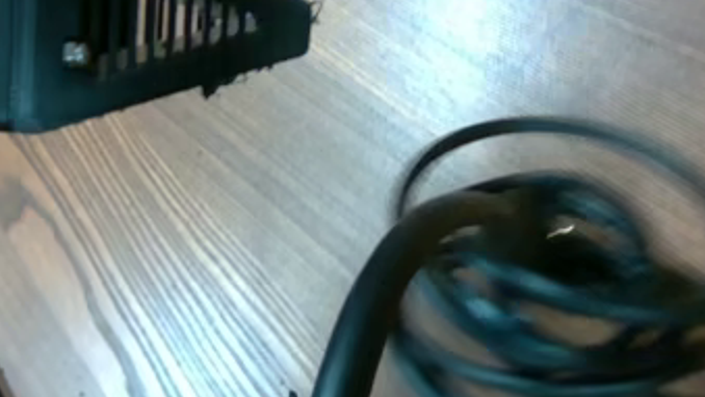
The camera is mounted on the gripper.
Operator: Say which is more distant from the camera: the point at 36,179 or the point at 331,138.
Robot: the point at 36,179
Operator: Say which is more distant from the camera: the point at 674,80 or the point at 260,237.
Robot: the point at 260,237
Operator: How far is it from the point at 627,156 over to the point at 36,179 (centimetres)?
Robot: 45.2 cm
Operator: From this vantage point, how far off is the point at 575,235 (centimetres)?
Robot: 32.3 cm
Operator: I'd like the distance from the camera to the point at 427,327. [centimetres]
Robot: 35.1 cm
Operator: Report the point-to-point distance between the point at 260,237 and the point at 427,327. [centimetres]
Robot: 12.3 cm
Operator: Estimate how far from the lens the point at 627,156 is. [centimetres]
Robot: 32.2 cm
